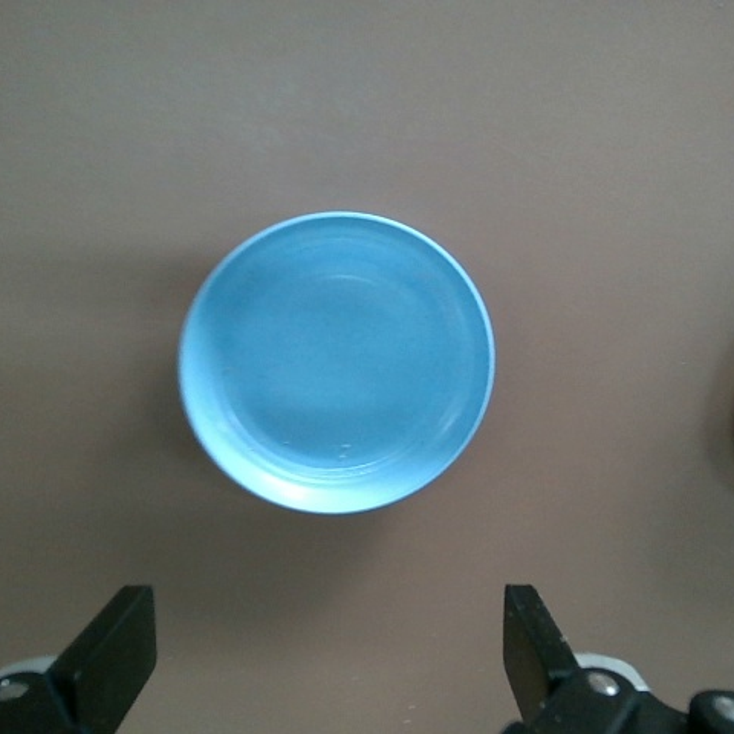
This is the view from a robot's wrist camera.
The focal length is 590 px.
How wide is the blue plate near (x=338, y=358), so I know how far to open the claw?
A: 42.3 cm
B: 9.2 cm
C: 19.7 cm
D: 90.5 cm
C

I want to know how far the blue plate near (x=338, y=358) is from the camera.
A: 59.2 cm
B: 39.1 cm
B

